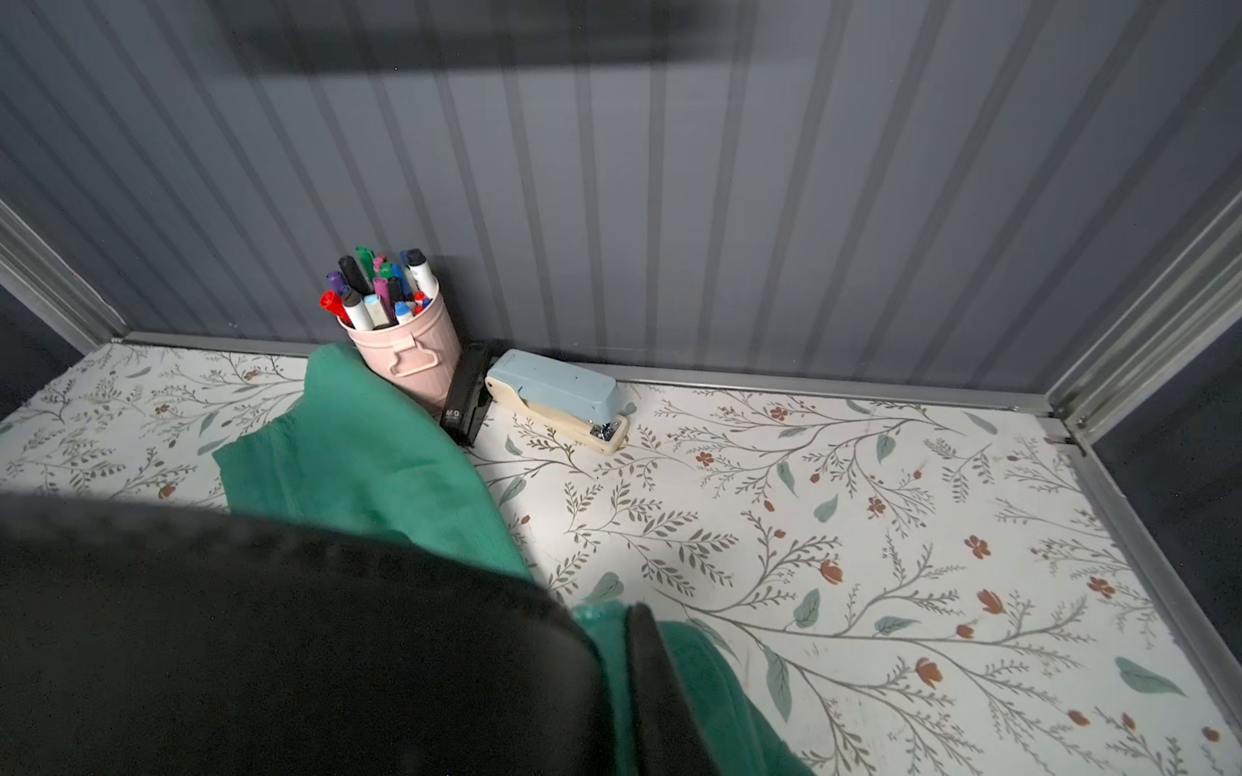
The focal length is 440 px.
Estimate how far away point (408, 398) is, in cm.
41.5
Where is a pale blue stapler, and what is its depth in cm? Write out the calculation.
Position in the image: (566, 397)
Opposite edges: (493, 364), (629, 425)
Size in the image = √((629 - 493)² + (425 - 364)²) = 149 px
Actual size ≈ 14.7 cm
Depth = focal length · actual size / size in the image = 440 · 14.7 / 149 = 43.4 cm
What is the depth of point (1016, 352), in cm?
42.4
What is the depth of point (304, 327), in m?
0.57
